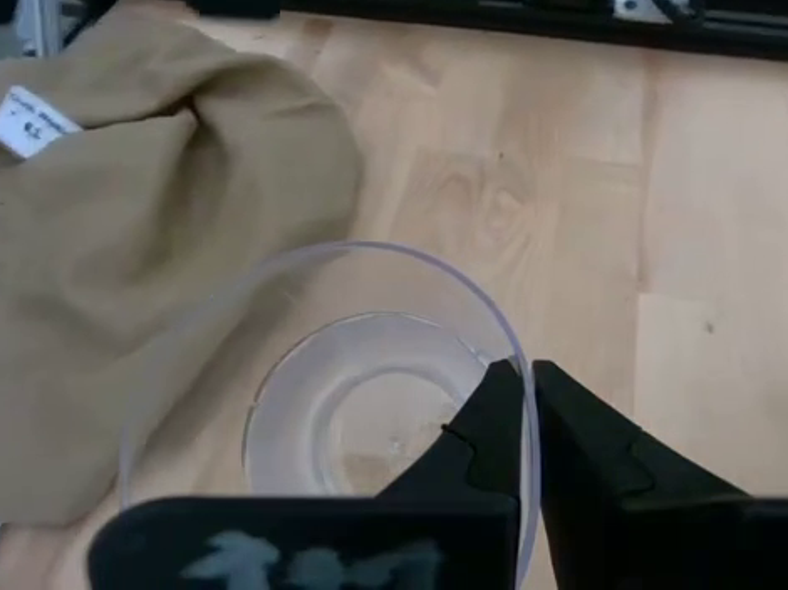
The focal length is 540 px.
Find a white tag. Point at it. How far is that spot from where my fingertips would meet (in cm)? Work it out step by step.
Where the fingertips would meet: at (522, 382), depth ≈ 10.9 cm
White tag: at (25, 123), depth ≈ 32.3 cm
Ahead = object depth - fingertip depth = 32.3 - 10.9 = 21.4 cm
Right of the fingertips ≈ -27.9 cm
Down from the fingertips ≈ -11.9 cm
Distance = √(ahead² + right² + down²) = √(21.4² + (-27.9)² + (-11.9)²) = 37.1 cm
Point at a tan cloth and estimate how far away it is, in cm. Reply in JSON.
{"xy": [104, 230], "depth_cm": 27.6}
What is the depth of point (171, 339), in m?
0.244
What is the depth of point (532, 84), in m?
0.375
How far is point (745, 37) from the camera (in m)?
0.371
